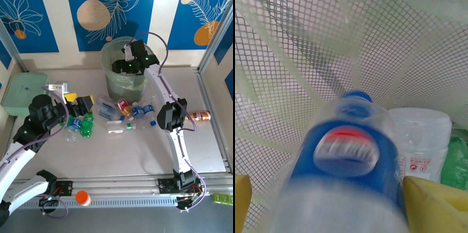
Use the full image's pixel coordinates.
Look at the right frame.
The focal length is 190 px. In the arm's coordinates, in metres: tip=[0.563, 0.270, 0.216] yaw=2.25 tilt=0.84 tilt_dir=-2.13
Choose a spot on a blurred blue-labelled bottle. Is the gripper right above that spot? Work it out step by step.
Blurred blue-labelled bottle: pixel (346, 160)
Where the gripper would land: (326, 184)
Error right in the image ~ 0.013 m
Error up in the image ~ 0.010 m
Image right, in the arm's axes = (cos(yaw), sin(yaw)) = (cos(2.25), sin(2.25)) = (-0.628, 0.778)
Image up, in the arm's axes = (-sin(yaw), cos(yaw)) = (-0.778, -0.628)
Move = error right * image right + error up * image up = 0.013 * (-0.628, 0.778) + 0.010 * (-0.778, -0.628) = (-0.016, 0.004) m
Target = tip + move = (0.563, 0.270) + (-0.016, 0.004) = (0.547, 0.274) m
Distance to move = sqrt((-0.016)**2 + 0.004**2) = 0.016 m
Lined up (within 0.02 m)? 0.016 < 0.02, so yes
